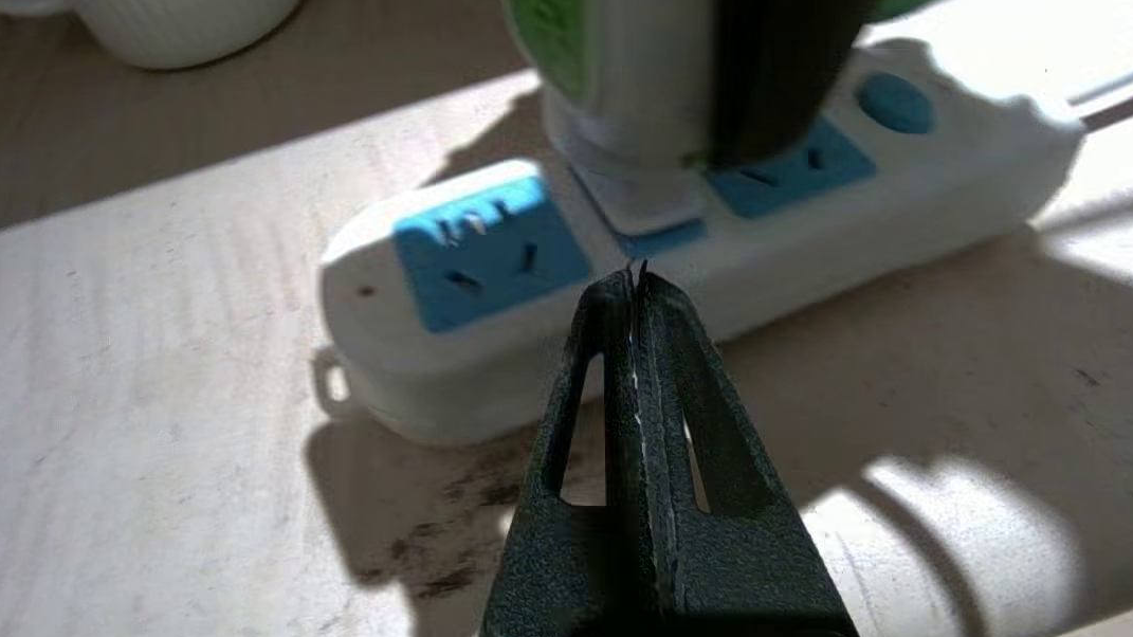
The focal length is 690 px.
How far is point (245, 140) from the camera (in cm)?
25.3
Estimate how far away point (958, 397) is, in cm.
16.0
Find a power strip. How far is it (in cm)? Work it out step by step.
Pixel: (488, 278)
Endpoints: (335, 350), (1076, 118)
Size in the image = sqrt((1076 - 335)^2 + (350 - 118)^2) = 776 px
Real size ≈ 16.9 cm
Distance = focal length * real size / size in the image = 690 * 16.9 / 776 = 15.0 cm
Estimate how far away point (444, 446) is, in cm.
17.2
